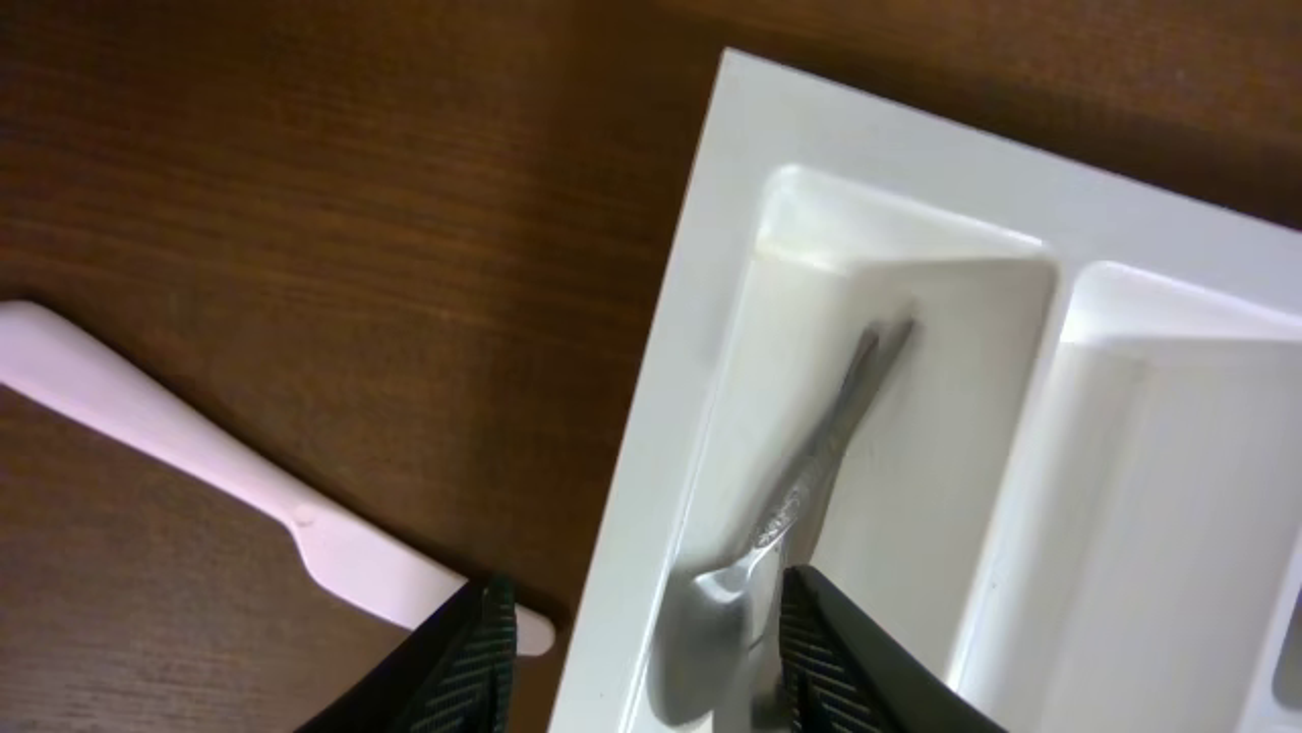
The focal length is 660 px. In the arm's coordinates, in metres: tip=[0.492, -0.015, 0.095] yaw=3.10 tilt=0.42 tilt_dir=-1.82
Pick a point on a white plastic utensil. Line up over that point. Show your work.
White plastic utensil: pixel (62, 367)
Where the gripper would land: (626, 509)
Error right in the picture ≈ -0.149 m
Error up in the picture ≈ 0.028 m
Picture right, in the arm's axes = (cos(yaw), sin(yaw)) = (cos(3.10), sin(3.10)) = (-0.999, 0.042)
Picture up, in the arm's axes = (-sin(yaw), cos(yaw)) = (-0.042, -0.999)
Move = error right × picture right + error up × picture up = -0.149 × (-0.999, 0.042) + 0.028 × (-0.042, -0.999) = (0.148, -0.034) m
New position = tip + move = (0.492, -0.015) + (0.148, -0.034) = (0.640, -0.049) m
Length of the move = √(0.148² + (-0.034)²) = 0.152 m
Lined up before the move (within 0.02 m)? 0.152 ≥ 0.02, so no
